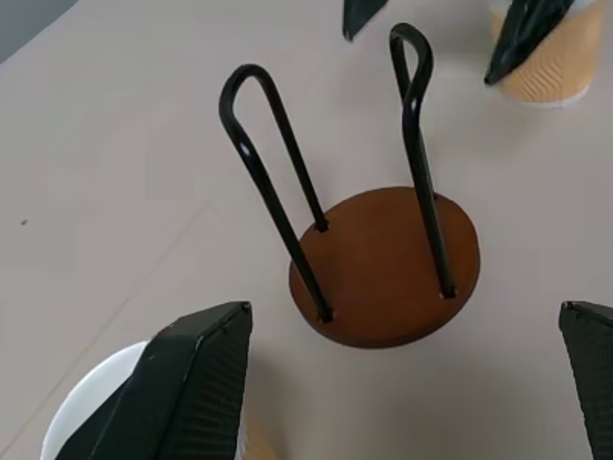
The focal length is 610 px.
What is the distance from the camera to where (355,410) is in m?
0.285

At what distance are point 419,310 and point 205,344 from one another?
9.20 inches

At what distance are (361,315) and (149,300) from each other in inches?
5.58

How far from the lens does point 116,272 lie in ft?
1.317

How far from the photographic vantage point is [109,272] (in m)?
0.404

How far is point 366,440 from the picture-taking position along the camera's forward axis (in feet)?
0.894

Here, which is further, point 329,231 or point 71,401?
point 329,231

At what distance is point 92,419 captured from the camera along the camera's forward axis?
68mm

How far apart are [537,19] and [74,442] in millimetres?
223

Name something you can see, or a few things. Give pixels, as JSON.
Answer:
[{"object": "holder", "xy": [387, 265]}]

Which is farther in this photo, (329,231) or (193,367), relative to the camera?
(329,231)

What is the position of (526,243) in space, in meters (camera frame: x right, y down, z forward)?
(0.116, 0.007, 0.311)

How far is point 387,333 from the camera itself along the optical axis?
0.298 m

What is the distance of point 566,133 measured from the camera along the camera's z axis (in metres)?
0.349

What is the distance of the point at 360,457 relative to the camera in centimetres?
26.9

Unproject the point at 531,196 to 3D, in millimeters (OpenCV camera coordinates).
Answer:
(124, -19, 329)

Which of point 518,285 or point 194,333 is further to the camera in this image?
point 518,285
